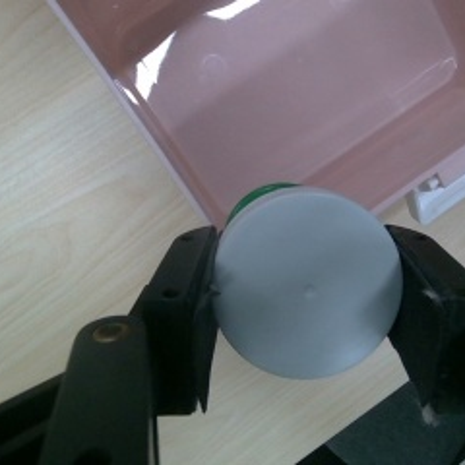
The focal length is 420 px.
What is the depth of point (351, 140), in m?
0.299
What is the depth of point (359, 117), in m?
0.297
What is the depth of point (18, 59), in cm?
25.4
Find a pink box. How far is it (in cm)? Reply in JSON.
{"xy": [351, 97], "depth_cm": 29.4}
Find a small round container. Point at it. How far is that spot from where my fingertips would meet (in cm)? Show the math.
Where the fingertips would meet: pixel (295, 260), depth ≈ 11.4 cm
Small round container: pixel (307, 266), depth ≈ 8.8 cm
Forward = object depth - fingertip depth = 8.8 - 11.4 = -2.6 cm
Right of the fingertips ≈ 0.0 cm
Down from the fingertips ≈ 0.0 cm
Straight-line distance = sqrt(forward^2 + right^2 + down^2) = sqrt((-2.6)^2 + 0.0^2 + 0.0^2) = 2.6 cm
